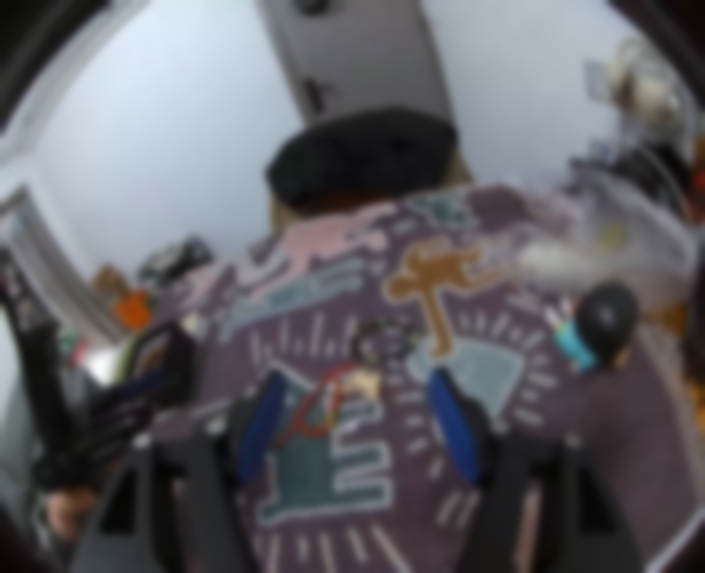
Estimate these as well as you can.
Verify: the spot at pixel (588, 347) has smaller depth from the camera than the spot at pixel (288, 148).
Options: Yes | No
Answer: Yes
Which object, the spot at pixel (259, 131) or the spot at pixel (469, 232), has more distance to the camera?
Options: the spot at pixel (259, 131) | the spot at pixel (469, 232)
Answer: the spot at pixel (259, 131)
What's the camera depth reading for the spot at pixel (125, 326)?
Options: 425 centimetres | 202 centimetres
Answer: 202 centimetres
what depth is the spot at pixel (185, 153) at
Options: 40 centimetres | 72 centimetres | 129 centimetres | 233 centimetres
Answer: 129 centimetres
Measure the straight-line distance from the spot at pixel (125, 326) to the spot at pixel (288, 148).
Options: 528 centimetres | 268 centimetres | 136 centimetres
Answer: 268 centimetres
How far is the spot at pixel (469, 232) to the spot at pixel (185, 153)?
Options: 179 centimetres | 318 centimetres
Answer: 179 centimetres
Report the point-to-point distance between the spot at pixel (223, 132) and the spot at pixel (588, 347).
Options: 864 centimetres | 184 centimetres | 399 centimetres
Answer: 184 centimetres
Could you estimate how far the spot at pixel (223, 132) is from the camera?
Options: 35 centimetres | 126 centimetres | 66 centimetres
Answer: 126 centimetres
